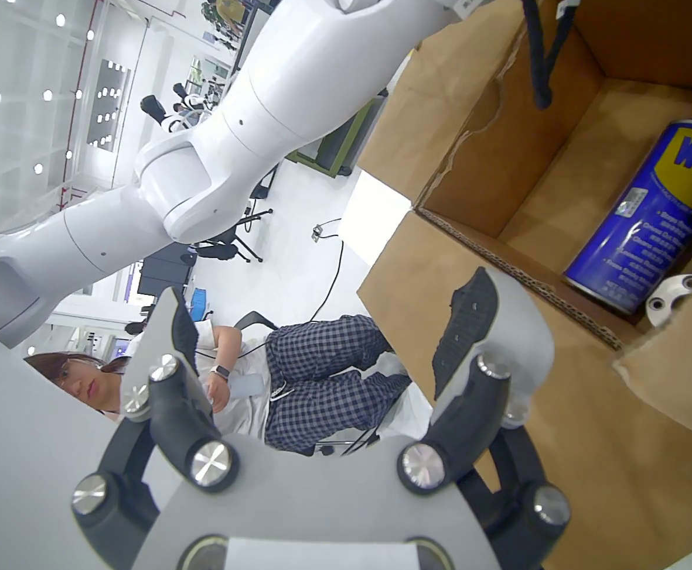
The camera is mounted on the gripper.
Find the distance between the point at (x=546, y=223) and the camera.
roughly 339 millimeters
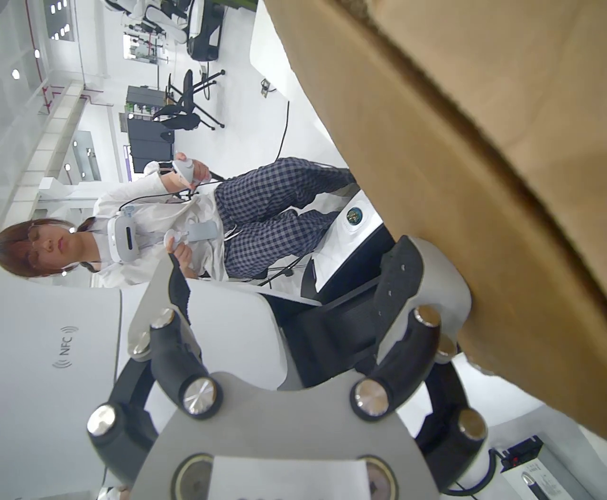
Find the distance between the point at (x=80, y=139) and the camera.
roughly 4667 millimeters
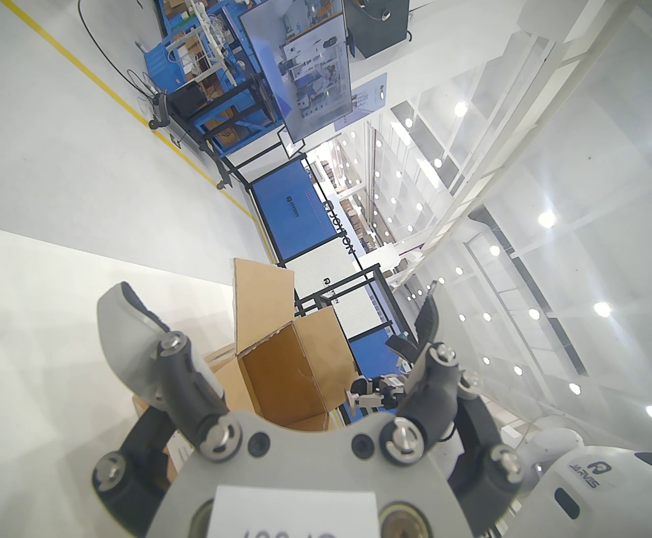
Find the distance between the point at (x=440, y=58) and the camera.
roughly 3000 millimeters
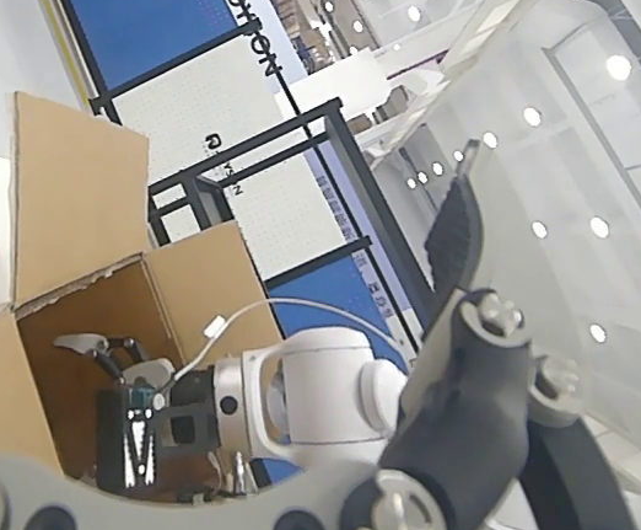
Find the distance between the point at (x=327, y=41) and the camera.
roughly 6512 millimeters
